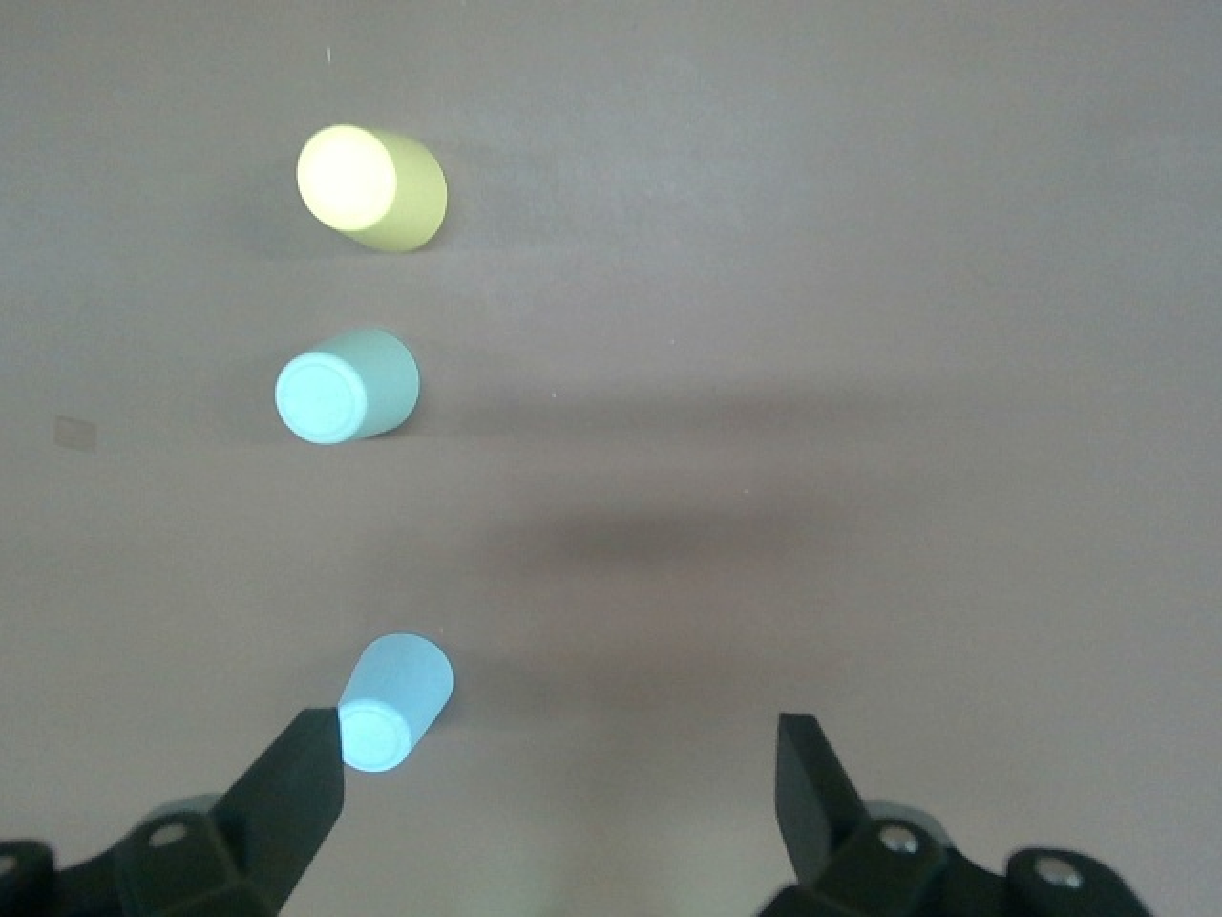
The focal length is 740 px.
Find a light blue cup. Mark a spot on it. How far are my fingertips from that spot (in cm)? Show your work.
Where the fingertips would meet: pixel (567, 730), depth ≈ 16.4 cm
Light blue cup: pixel (394, 702), depth ≈ 50.4 cm
Ahead = object depth − fingertip depth = 50.4 − 16.4 = 34.0 cm
Right of the fingertips ≈ -14.1 cm
Down from the fingertips ≈ 10.5 cm
Total distance = √(ahead² + right² + down²) = √(34.0² + (-14.1)² + 10.5²) = 38.3 cm
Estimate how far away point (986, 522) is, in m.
0.539
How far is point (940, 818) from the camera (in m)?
0.599
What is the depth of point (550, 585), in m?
0.559
